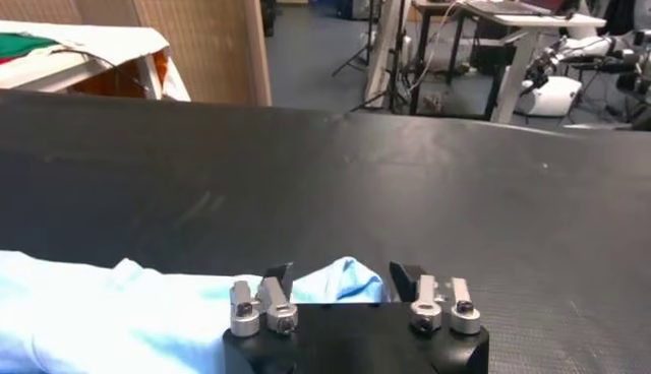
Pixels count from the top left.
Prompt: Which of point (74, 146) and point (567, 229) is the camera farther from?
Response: Point (74, 146) is deeper.

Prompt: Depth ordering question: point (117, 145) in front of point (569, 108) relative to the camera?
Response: yes

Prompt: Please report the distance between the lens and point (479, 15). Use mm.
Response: 1398 mm or so.

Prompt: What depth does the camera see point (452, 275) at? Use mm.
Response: Approximately 260 mm.

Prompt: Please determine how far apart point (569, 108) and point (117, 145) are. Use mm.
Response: ~2739 mm

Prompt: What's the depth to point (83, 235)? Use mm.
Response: Around 296 mm.

